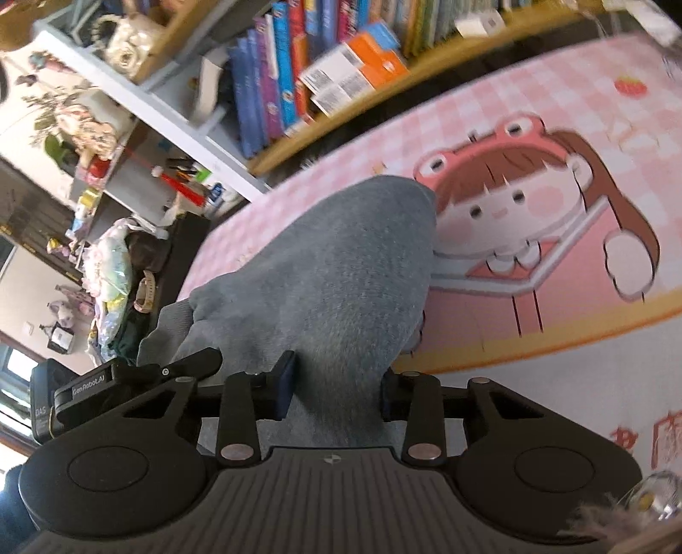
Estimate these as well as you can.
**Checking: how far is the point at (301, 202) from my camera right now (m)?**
0.435 m

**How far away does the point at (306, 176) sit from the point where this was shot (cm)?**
47.1 cm

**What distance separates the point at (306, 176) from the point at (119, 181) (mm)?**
629 mm

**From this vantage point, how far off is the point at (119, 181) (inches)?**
28.6 in

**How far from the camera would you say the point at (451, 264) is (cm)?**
21.7 cm

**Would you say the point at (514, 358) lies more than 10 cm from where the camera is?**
yes

